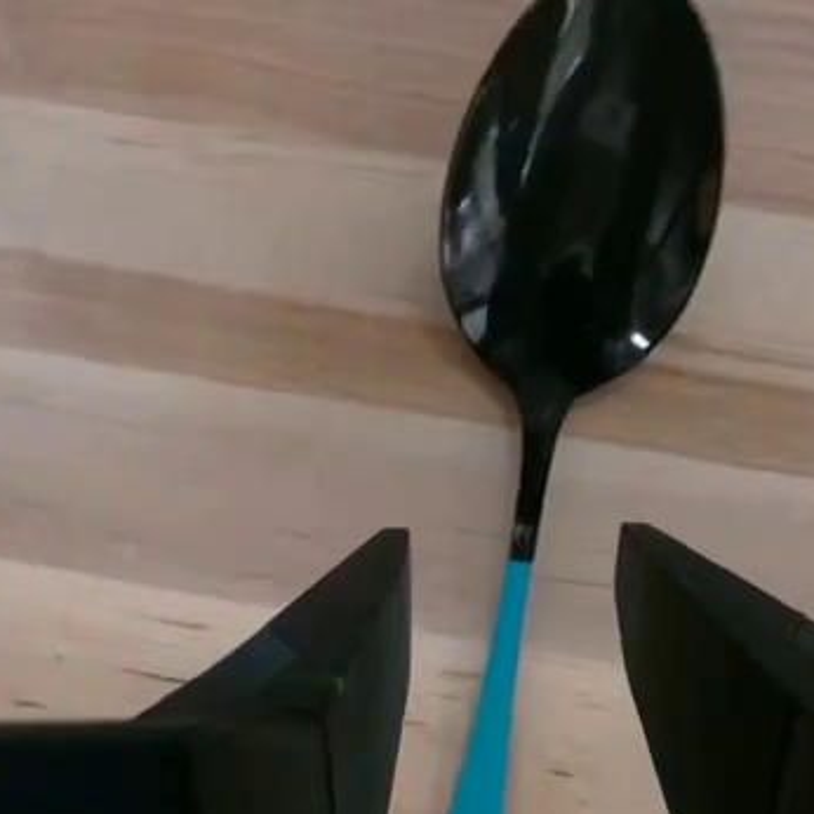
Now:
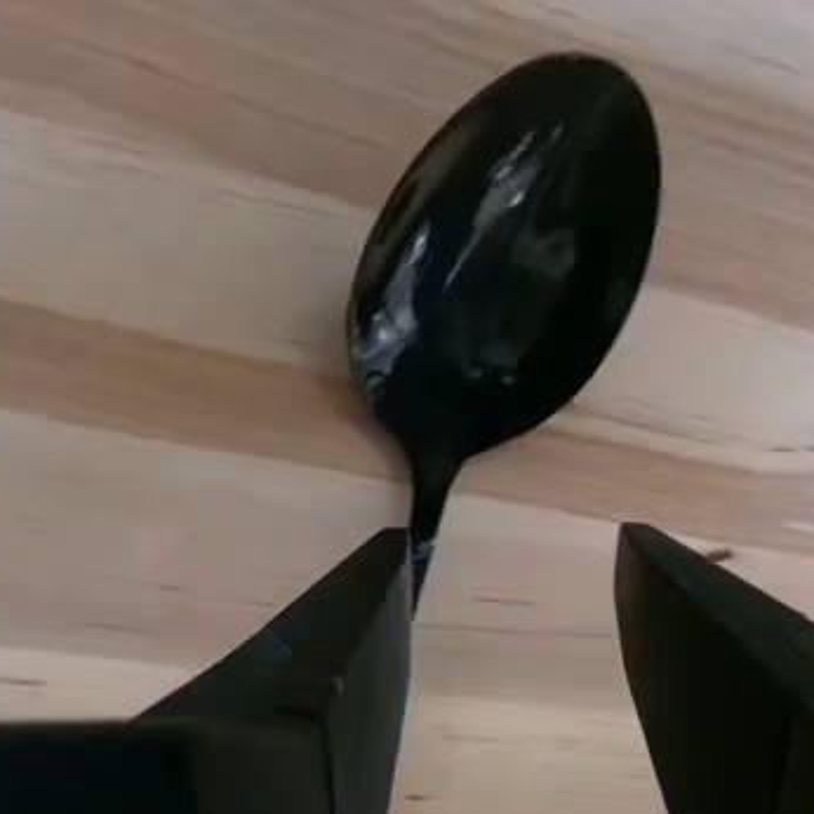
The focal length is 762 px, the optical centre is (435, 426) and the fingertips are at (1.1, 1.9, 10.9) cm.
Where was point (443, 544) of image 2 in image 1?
[556, 494]
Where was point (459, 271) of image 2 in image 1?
[532, 162]
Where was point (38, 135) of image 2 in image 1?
[193, 138]
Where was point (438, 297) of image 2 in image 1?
[515, 192]
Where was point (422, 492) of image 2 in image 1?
[530, 440]
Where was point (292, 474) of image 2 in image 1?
[412, 423]
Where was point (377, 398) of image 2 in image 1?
[480, 341]
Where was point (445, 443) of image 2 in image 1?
[549, 387]
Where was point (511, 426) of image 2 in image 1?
[614, 367]
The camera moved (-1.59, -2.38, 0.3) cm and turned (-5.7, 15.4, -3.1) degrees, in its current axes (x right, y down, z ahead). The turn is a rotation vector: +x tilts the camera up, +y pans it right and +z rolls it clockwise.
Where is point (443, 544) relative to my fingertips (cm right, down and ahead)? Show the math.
Match in image 1: (556, 494)
Lens distortion: small
Without the rotation = (556, 494) rotated by (5.7, -15.4, 3.1) degrees = (348, 418)
Shift in y = 418 - 544 = -126 px
Pixels from centre = 418 - 426 = -8 px
Depth = (focal length * move down - pixels from centre * move ahead) / shift = (762 * (-2.38) - (-8) * 0.3) / (-126) = (-1813.56 - (-2.4)) / (-126) = -1811.16 / (-126) = 14.4 cm
Right of the camera = (x - centre x) * depth / focal length = (443 - 435) * 14.4 / 762 = 0.2 cm
Down from the camera = (y - centre y) * depth / focal length = (544 - 426) * 14.4 / 762 = 2.2 cm
From the fingertips = (right, down, depth) - fingertips = (0.2, 2.2, 14.4) - (1.1, 1.9, 10.9) = (-0.9, 0.3, 3.5) cm
Is that point where the fingertips would close? no
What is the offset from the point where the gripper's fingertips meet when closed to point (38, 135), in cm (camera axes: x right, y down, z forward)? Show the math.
Match in image 1: (193, 138)
Lens distortion: small
Without the rotation = (193, 138) rotated by (5.7, -15.4, 3.1) degrees = (-58, -22)
Shift in y = -22 - 135 = -157 px
Pixels from centre = -22 - 426 = -448 px
Depth = (focal length * move down - pixels from centre * move ahead) / shift = (762 * (-2.38) - (-448) * 0.3) / (-157) = (-1813.56 - (-134.4)) / (-157) = -1679.16 / (-157) = 10.7 cm
Right of the camera = (x - centre x) * depth / focal length = (38 - 435) * 10.7 / 762 = -5.6 cm
Down from the camera = (y - centre y) * depth / focal length = (135 - 426) * 10.7 / 762 = -4.1 cm
From the fingertips = (right, down, depth) - fingertips = (-5.6, -4.1, 10.7) - (1.1, 1.9, 10.9) = (-6.7, -6.0, -0.2) cm
Is that point where the fingertips would close? no
